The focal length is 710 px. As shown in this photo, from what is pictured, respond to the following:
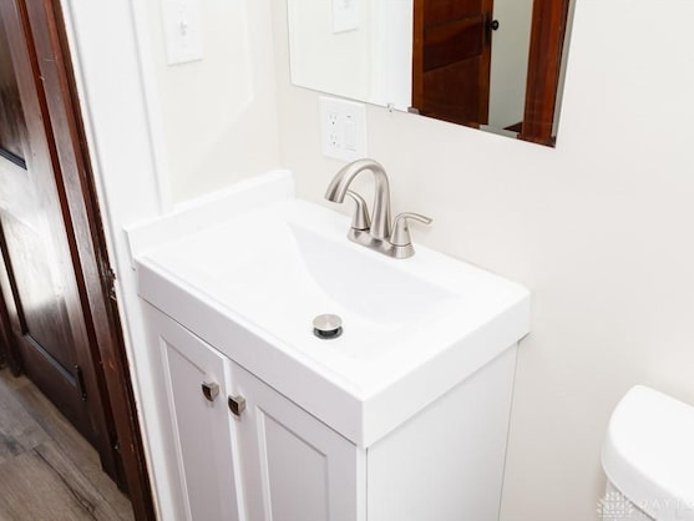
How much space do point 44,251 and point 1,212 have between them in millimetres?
326

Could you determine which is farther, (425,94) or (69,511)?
(69,511)

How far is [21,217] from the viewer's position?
6.06 feet

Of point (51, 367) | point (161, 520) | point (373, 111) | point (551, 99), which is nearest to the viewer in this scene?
point (551, 99)

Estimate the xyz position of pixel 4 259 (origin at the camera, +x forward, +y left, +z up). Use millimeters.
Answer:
(2133, 1036, 2)

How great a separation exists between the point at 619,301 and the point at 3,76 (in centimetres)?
140

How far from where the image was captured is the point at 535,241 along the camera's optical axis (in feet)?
3.87

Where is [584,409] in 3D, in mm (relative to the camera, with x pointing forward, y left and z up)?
(1222, -407, -254)

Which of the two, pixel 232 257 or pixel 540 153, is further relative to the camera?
pixel 232 257

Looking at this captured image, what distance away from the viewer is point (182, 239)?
1429 mm

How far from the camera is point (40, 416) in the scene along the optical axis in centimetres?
227

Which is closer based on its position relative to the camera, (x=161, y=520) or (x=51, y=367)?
(x=161, y=520)

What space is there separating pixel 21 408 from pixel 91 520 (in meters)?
0.59

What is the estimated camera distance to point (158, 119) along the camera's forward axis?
1313 millimetres

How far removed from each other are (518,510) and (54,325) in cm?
134

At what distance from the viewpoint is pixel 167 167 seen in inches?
53.9

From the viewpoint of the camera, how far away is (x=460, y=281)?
1.25 m

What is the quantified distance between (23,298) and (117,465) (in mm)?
618

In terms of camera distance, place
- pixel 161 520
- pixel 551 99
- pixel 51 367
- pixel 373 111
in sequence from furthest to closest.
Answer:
pixel 51 367 > pixel 161 520 > pixel 373 111 > pixel 551 99

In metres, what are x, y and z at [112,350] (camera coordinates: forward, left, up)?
(1.50, 0.50, -0.19)

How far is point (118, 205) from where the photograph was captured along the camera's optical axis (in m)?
1.32

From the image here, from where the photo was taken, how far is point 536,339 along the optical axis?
1.25m

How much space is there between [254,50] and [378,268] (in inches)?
20.5
